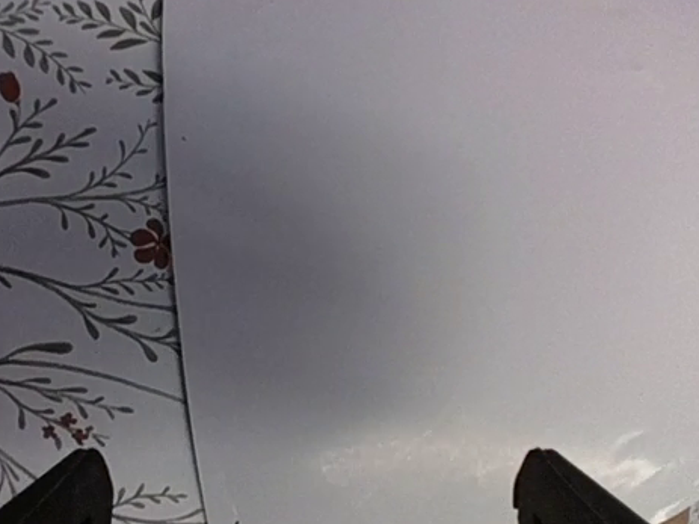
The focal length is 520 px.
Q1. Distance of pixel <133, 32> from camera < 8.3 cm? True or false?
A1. false

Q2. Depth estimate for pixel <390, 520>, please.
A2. roughly 17.9 cm

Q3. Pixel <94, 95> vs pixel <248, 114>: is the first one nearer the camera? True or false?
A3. true

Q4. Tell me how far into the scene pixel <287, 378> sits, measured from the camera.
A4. roughly 16.3 cm

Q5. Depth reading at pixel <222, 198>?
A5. roughly 15.6 cm

